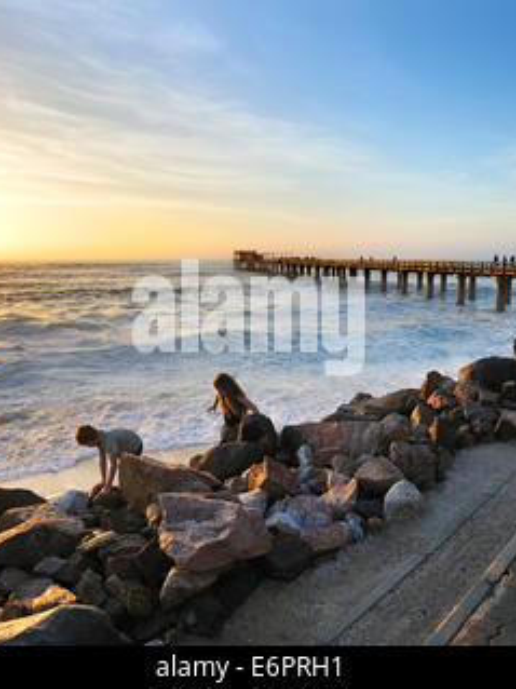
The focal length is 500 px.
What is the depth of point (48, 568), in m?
5.311
